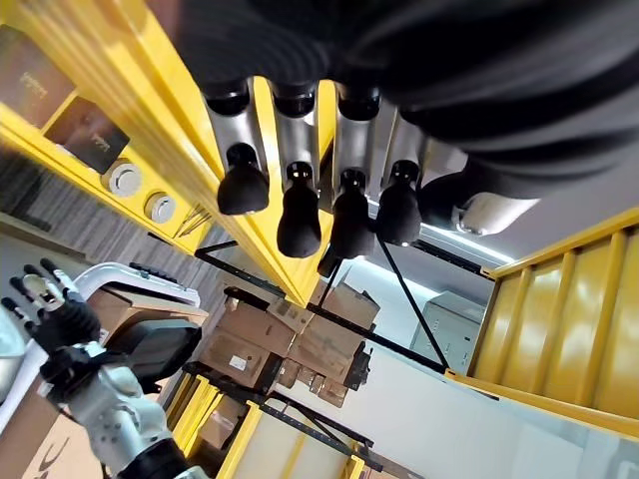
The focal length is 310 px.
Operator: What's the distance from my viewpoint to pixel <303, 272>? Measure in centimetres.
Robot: 80.6 cm
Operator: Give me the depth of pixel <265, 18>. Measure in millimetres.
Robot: 61 mm
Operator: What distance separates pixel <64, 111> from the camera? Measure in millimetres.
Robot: 566 mm
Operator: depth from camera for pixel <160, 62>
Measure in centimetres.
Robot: 17.2 cm
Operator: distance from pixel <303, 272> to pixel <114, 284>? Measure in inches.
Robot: 15.9 in
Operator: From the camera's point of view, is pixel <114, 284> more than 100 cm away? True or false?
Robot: False
